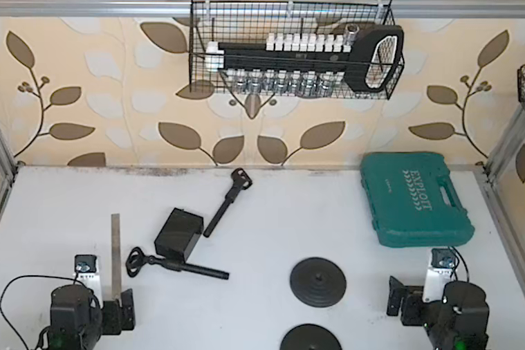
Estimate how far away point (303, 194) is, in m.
1.201
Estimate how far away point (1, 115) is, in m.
1.153
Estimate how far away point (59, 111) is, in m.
1.132
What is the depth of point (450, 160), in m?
1.227
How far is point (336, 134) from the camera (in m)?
1.190
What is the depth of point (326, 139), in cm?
120.3
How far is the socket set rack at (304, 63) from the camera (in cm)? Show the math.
Edges: (303, 31), (306, 95)
Real size ~ 11.2 cm
Size in the image = sqrt((306 - 303)**2 + (95 - 31)**2) = 64 px
Focal length ~ 510 px
Depth = focal length * real size / size in the image = 510 * 11.2 / 64 = 89.2 cm
